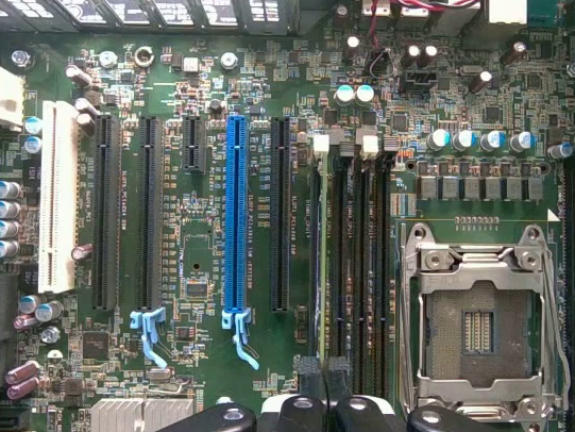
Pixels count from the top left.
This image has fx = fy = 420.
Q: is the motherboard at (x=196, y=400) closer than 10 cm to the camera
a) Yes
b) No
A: b) No
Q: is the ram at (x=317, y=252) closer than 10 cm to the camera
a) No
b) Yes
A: a) No
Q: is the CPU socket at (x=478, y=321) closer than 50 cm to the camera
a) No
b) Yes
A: b) Yes
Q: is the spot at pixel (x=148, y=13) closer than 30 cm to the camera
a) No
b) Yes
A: b) Yes
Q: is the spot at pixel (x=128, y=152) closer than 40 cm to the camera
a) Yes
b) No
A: a) Yes
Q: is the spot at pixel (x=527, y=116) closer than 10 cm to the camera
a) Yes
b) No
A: b) No
